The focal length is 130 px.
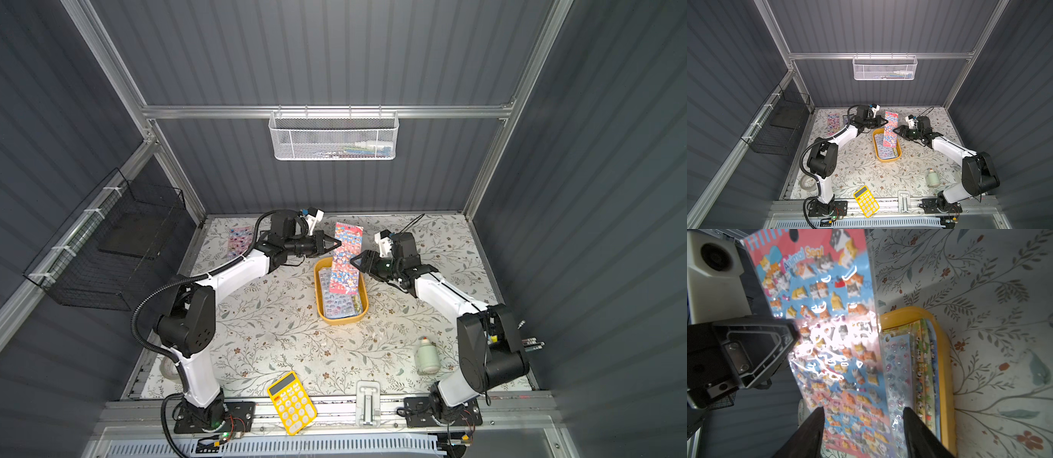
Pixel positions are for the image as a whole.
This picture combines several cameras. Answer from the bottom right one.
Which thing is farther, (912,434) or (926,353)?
(926,353)

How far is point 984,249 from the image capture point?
6.80 inches

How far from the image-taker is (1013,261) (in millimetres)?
151

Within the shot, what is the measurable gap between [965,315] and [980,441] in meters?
0.15

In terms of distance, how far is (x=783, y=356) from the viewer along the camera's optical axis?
12.8 centimetres

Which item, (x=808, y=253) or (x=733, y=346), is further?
(x=733, y=346)

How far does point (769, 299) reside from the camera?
12.1 centimetres

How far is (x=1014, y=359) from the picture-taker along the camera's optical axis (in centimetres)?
14.2

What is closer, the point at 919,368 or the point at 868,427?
the point at 868,427

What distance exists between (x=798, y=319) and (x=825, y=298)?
3.8 centimetres

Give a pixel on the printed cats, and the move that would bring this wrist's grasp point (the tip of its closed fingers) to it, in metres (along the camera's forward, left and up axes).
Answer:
(825, 308), offset (0.006, 0.031, 0.075)

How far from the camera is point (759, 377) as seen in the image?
12.4 centimetres

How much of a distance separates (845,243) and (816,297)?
41mm

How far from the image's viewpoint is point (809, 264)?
0.09m

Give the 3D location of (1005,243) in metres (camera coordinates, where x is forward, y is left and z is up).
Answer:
(0.158, -0.175, 0.112)

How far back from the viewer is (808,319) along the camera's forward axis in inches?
4.41

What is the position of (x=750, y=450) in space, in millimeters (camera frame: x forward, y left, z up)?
(587, 521, -467)

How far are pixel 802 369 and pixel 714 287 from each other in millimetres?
103
